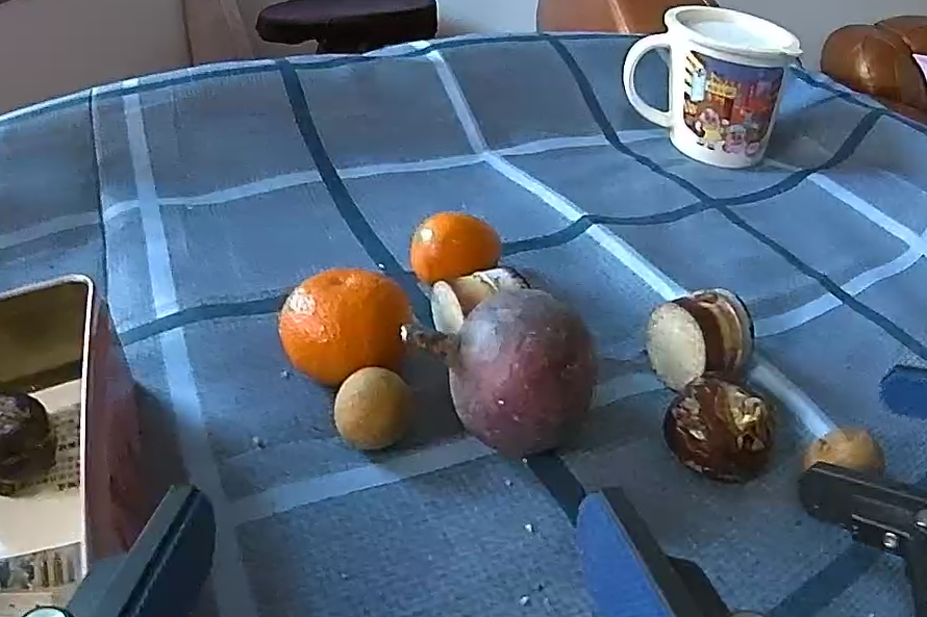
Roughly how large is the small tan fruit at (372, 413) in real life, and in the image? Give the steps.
True span ~ 2.7 cm
Edges: (372, 367), (372, 451)
Span in the image = 451 - 367 = 84 px
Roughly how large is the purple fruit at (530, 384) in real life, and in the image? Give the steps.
True span ~ 4.8 cm
Edges: (478, 305), (565, 437)
Span in the image = sqrt((565 - 478)**2 + (437 - 305)**2) = 158 px
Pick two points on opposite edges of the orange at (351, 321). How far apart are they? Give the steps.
True span ~ 4.7 cm
Edges: (283, 343), (409, 304)
Span in the image = sqrt((409 - 283)**2 + (343 - 304)**2) = 132 px
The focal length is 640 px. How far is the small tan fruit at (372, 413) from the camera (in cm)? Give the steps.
Distance = focal length * true span / span in the image = 640 * 2.7 / 84 = 20.6 cm
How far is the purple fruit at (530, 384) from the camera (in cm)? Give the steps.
Distance = focal length * true span / span in the image = 640 * 4.8 / 158 = 19.4 cm
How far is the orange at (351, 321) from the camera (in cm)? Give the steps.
Distance = focal length * true span / span in the image = 640 * 4.7 / 132 = 22.8 cm
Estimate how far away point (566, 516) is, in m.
0.18
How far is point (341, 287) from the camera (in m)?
0.23
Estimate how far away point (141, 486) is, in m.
0.19
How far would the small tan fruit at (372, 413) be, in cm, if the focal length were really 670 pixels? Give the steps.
Distance = focal length * true span / span in the image = 670 * 2.7 / 84 = 21.5 cm
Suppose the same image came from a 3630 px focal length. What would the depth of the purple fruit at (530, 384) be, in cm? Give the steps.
Distance = focal length * true span / span in the image = 3630 * 4.8 / 158 = 110.3 cm
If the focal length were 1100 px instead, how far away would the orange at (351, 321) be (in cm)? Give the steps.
Distance = focal length * true span / span in the image = 1100 * 4.7 / 132 = 39.2 cm
